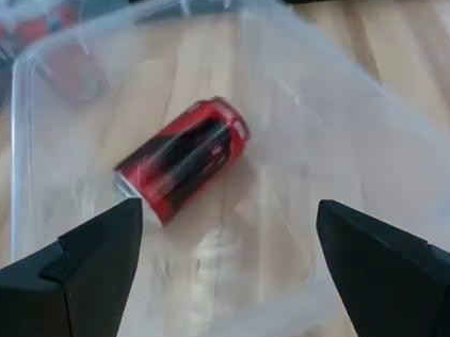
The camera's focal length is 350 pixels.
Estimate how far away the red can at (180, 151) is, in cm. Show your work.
Real size ~ 5.8 cm
Endpoints: (161, 130), (208, 181)
Size in pixels = sqrt((208 - 161)**2 + (181 - 130)**2) = 69 px
Distance from the camera = focal length * real size / size in pixels = 350 * 5.8 / 69 = 29.4 cm
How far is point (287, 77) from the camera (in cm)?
40.9
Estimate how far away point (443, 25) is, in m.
0.41
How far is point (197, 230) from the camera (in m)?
0.30
